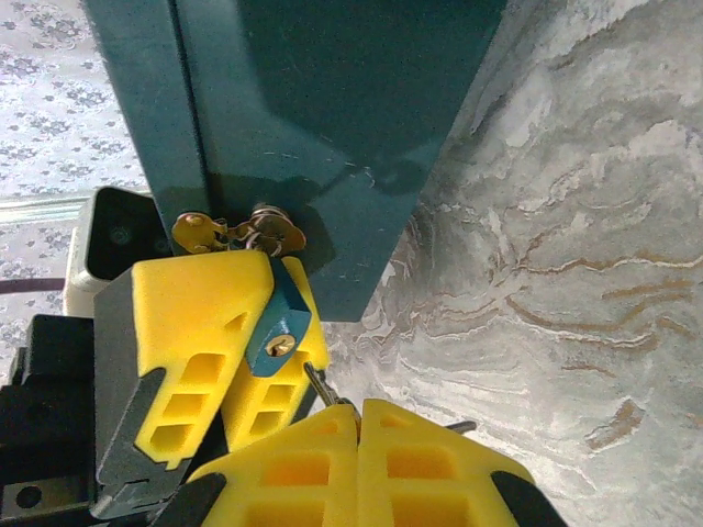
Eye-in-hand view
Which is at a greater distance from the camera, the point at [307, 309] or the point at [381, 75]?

point at [307, 309]

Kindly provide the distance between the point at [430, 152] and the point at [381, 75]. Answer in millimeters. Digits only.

28

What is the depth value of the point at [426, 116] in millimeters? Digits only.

101

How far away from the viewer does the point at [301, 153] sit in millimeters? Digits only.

107

